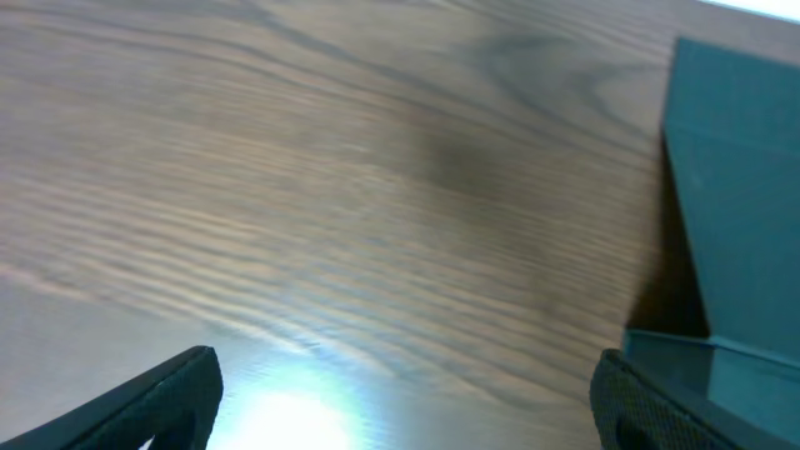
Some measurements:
1. How far are you from the container at pixel (739, 199)? Measure from the fingertips. Answer in centimeters.
30.4 centimeters
